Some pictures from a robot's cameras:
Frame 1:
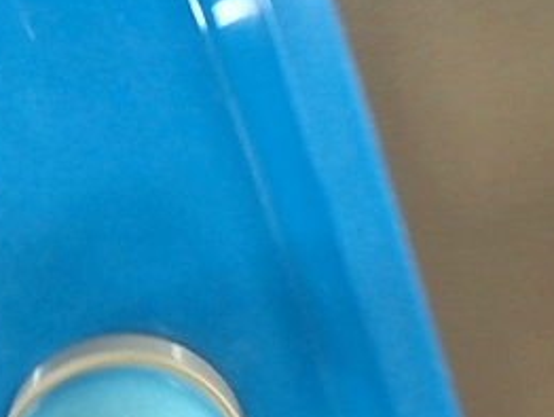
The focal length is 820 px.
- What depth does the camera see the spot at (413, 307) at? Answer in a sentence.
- From the lens, the spot at (413, 307) is about 0.190 metres away.
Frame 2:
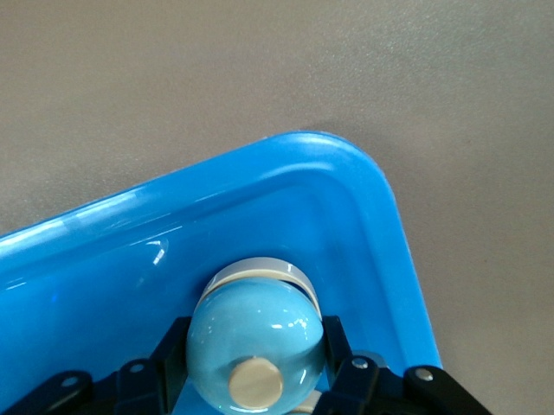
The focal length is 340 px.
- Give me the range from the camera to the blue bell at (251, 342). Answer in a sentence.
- The distance from the camera to the blue bell at (251, 342) is 0.122 metres.
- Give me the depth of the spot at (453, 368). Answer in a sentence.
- The distance from the camera to the spot at (453, 368) comes out to 0.182 metres.
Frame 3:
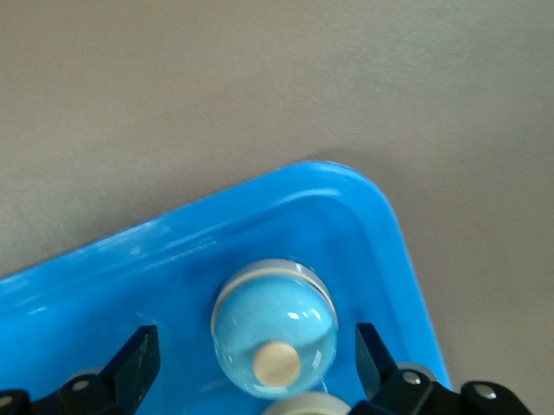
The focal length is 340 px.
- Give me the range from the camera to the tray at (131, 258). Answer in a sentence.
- Seen from the camera, the tray at (131, 258) lies at a depth of 0.144 metres.
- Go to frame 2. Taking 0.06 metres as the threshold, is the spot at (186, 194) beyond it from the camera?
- Yes.
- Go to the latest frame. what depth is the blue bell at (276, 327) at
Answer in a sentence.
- The camera is separated from the blue bell at (276, 327) by 0.142 metres.
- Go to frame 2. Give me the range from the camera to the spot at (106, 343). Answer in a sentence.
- Seen from the camera, the spot at (106, 343) lies at a depth of 0.169 metres.
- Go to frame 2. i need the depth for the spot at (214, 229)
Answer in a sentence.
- Looking through the camera, the spot at (214, 229) is about 0.159 metres away.
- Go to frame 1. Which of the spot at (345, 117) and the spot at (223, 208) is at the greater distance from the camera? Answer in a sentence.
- Of the pair the spot at (345, 117) and the spot at (223, 208), the one farther out is the spot at (223, 208).
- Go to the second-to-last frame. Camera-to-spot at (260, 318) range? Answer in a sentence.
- The spot at (260, 318) is at a depth of 0.124 metres.
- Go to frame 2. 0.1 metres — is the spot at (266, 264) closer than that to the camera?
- No.
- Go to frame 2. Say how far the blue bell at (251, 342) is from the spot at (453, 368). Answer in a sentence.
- The 3D distance between the blue bell at (251, 342) and the spot at (453, 368) comes to 0.128 metres.
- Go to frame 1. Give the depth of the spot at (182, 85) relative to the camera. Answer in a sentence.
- The spot at (182, 85) appears at a camera distance of 0.201 metres.
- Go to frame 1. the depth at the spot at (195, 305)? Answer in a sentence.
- The estimated depth of the spot at (195, 305) from the camera is 0.212 metres.
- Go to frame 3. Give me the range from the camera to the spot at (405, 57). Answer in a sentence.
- Looking through the camera, the spot at (405, 57) is about 0.161 metres away.
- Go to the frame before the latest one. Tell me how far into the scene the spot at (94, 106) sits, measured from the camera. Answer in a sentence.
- Along the camera's viewing axis, the spot at (94, 106) is 0.151 metres out.
